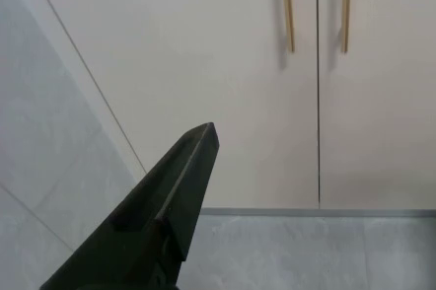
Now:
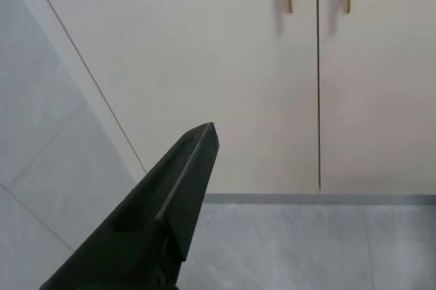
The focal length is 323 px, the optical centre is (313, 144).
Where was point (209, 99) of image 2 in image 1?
[216, 123]
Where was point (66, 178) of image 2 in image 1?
[83, 198]
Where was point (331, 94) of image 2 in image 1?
[330, 119]
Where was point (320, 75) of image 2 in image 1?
[319, 103]
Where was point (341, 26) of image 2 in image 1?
[340, 59]
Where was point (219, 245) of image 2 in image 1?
[224, 256]
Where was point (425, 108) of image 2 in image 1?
[418, 133]
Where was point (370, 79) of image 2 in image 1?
[366, 107]
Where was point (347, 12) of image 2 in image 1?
[345, 51]
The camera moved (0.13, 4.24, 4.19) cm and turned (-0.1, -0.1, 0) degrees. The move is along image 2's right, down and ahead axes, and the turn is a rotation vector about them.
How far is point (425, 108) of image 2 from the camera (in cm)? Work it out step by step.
Match in image 1: (418, 133)
Lens distortion: small
Corrected for the turn = (418, 133) rotated by (0.1, 0.1, 0) degrees = (419, 132)
Shift in y = 132 - 108 = 24 px
Pixels from centre = 132 - 144 = -12 px
Depth = (focal length × move down - pixels from centre × move ahead) / shift = (323 × 4.24 - (-12) × 4.19) / 24 = (1369.52 - (-50.28)) / 24 = 1419.8 / 24 = 59.2 cm
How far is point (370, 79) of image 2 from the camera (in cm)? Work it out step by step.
Match in image 1: (366, 107)
Lens distortion: small
Corrected for the turn = (366, 107) rotated by (0.1, 0.1, 0) degrees = (367, 106)
Shift in y = 106 - 79 = 27 px
Pixels from centre = 106 - 144 = -38 px
Depth = (focal length × move down - pixels from centre × move ahead) / shift = (323 × 4.24 - (-38) × 4.19) / 27 = (1369.52 - (-159.22)) / 27 = 1528.74 / 27 = 56.6 cm
